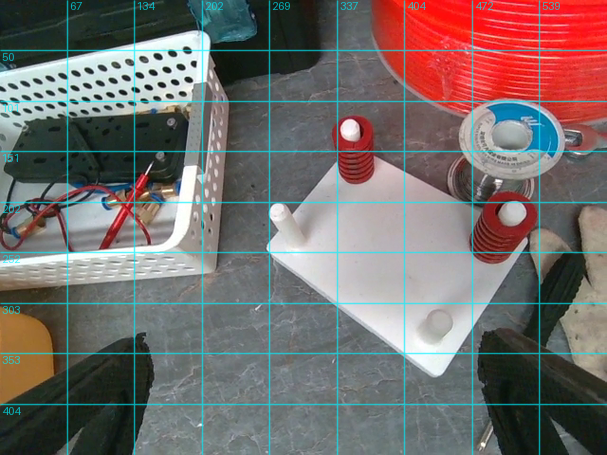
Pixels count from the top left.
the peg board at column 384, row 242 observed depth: 282 mm
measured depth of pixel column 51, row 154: 372 mm
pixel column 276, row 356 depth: 279 mm
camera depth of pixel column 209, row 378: 282 mm
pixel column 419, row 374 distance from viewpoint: 254 mm
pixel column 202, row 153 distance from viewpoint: 271 mm
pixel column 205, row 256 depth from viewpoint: 292 mm
